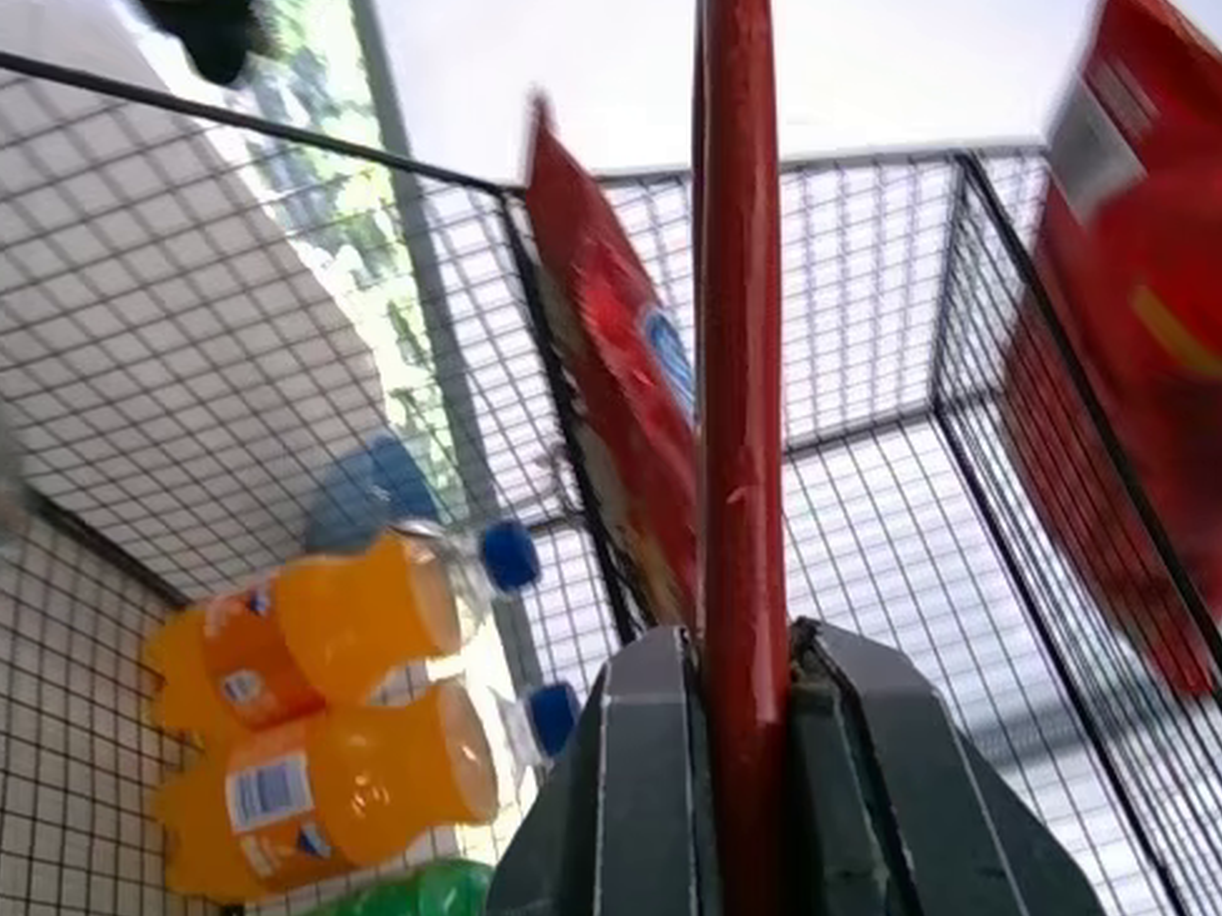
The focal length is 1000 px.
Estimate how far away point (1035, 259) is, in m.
0.326
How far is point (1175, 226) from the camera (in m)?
0.265
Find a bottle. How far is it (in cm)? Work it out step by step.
Position in the image: (326, 792)
Endpoints: (348, 709), (391, 858)
Size in pixels = sqrt((391 - 348)^2 + (858 - 709)^2) = 155 px
Physical size ≈ 5.6 cm
Depth = focal length * physical size / size in pixels = 1000 * 5.6 / 155 = 36.1 cm
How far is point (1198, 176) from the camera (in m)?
0.258
